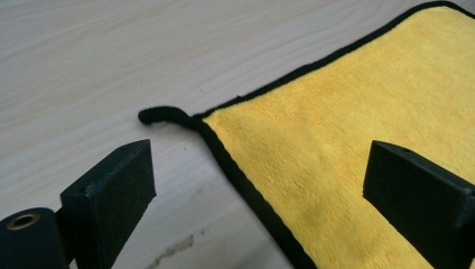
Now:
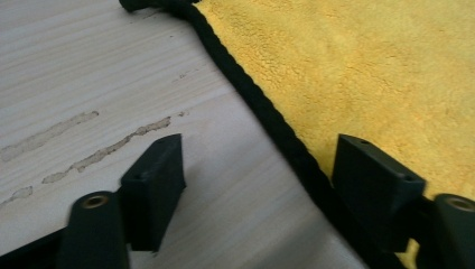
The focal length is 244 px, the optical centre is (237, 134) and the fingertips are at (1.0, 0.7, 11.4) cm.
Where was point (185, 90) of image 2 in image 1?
[203, 206]
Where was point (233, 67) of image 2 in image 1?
[244, 183]
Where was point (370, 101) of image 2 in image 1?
[361, 210]
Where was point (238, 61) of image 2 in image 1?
[247, 176]
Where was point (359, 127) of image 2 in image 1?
[355, 238]
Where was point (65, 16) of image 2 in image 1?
[87, 128]
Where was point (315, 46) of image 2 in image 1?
[310, 157]
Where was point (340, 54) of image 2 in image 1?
[330, 164]
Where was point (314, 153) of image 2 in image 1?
[320, 267]
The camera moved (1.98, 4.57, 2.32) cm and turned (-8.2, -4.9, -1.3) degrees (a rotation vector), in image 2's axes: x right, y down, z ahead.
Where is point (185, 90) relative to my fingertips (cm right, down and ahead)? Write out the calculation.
Match in image 1: (203, 206)
Lens distortion: small
Without the rotation = (203, 206) rotated by (8.2, 4.9, 1.3) degrees = (224, 168)
Parallax in y = 168 - 90 = 78 px
Pixels from centre = 168 - 134 = 34 px
Depth = (focal length * move down - pixels from centre * move ahead) / parallax = (244 * 4.57 - 34 * 2.32) / 78 = (1115.08 - 78.88) / 78 = 1036.2 / 78 = 13.3 cm
Right of the camera = (x - centre x) * depth / focal length = (185 - 237) * 13.3 / 244 = -2.8 cm
Down from the camera = (y - centre y) * depth / focal length = (90 - 134) * 13.3 / 244 = -2.4 cm
Offset = (right, down, depth) - fingertips = (-2.8, -2.4, 13.3) - (1.0, 0.7, 11.4) = (-3.8, -3.1, 1.9) cm
Would closing now pinch that exact spot? no
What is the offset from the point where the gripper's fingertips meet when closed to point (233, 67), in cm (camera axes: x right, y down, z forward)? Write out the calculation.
Match in image 1: (244, 183)
Lens distortion: small
Without the rotation = (244, 183) rotated by (8.2, 4.9, 1.3) degrees = (264, 148)
Parallax in y = 148 - 67 = 81 px
Pixels from centre = 148 - 134 = 14 px
Depth = (focal length * move down - pixels from centre * move ahead) / parallax = (244 * 4.57 - 14 * 2.32) / 81 = (1115.08 - 32.48) / 81 = 1082.6 / 81 = 13.4 cm
Right of the camera = (x - centre x) * depth / focal length = (233 - 237) * 13.4 / 244 = -0.2 cm
Down from the camera = (y - centre y) * depth / focal length = (67 - 134) * 13.4 / 244 = -3.7 cm
Offset = (right, down, depth) - fingertips = (-0.2, -3.7, 13.4) - (1.0, 0.7, 11.4) = (-1.2, -4.4, 2.0) cm
Would closing now pinch that exact spot? no
